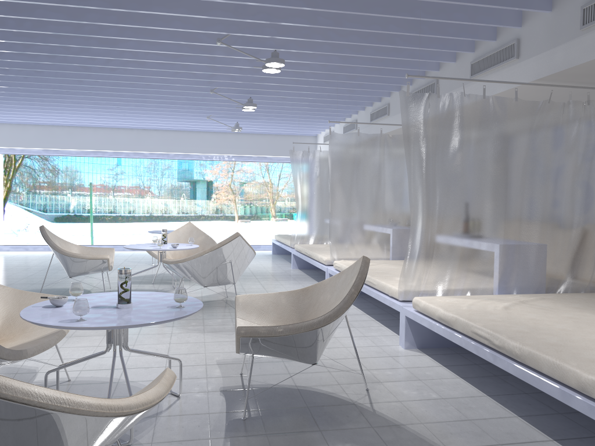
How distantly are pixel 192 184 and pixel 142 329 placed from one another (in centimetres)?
836

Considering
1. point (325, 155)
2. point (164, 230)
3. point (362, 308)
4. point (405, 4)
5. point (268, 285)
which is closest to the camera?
point (405, 4)

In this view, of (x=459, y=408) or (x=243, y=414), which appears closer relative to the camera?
(x=243, y=414)

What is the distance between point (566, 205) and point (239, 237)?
279cm

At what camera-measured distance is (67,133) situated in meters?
10.00

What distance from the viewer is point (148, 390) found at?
154 centimetres

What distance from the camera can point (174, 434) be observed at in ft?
7.59

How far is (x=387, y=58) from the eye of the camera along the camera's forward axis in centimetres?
532

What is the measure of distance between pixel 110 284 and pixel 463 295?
4.14 metres

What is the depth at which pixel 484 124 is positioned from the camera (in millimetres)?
3842

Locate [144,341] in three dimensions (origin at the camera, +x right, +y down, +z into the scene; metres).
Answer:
(-1.13, 0.88, 3.81)

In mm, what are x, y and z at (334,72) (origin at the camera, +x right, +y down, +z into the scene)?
(399, -1626, 5578)

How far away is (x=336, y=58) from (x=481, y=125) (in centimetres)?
193

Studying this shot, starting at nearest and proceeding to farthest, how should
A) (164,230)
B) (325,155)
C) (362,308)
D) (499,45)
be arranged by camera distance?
(499,45) → (362,308) → (164,230) → (325,155)

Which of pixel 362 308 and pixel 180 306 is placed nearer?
pixel 180 306

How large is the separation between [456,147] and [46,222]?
1046 centimetres

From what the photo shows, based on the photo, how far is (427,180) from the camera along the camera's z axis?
146 inches

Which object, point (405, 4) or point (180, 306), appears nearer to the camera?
point (180, 306)

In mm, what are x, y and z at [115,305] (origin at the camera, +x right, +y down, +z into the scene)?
(-886, 401, 2515)

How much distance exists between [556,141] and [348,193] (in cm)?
246

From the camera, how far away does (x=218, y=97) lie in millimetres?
7065

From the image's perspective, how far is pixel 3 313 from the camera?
2.94 metres

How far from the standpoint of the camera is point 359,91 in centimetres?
672
